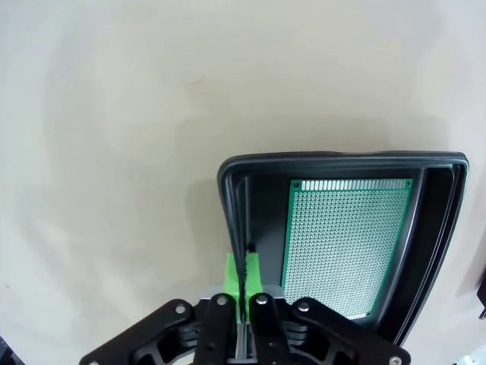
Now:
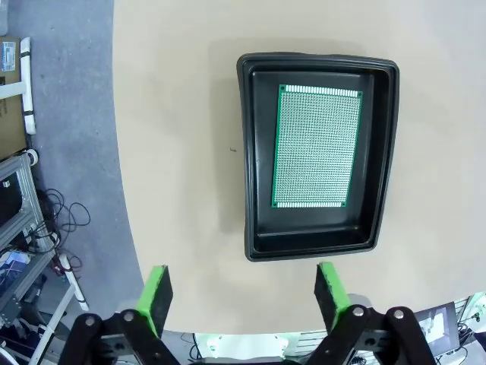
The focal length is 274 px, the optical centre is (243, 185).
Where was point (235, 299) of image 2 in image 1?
out of view
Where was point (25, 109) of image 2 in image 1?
out of view
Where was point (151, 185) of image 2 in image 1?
out of view
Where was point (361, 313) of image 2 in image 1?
on the gripper
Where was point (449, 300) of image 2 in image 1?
out of view
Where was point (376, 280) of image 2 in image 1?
out of view
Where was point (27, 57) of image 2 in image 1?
out of view
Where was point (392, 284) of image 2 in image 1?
out of view
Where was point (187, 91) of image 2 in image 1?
out of view
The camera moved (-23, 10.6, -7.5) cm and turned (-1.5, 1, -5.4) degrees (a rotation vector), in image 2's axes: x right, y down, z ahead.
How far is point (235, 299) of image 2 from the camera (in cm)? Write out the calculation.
Same point in image 1: out of view, so can't triangulate
Depth by eye ≈ 33.1 cm
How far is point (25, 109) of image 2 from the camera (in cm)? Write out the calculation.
Same point in image 1: out of view, so can't triangulate
Depth by eye ≈ 96.3 cm
